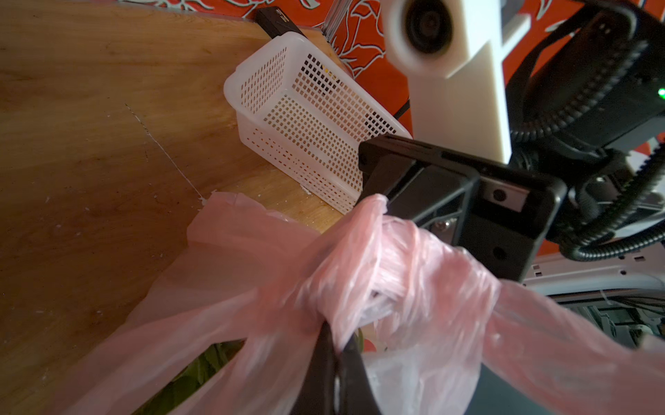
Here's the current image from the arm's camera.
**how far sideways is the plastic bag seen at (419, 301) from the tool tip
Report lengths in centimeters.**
right 3 centimeters

